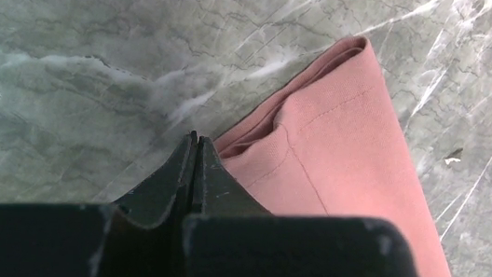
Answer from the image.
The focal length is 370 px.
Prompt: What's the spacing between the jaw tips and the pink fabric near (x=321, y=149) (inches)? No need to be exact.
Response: Approx. 3 inches.

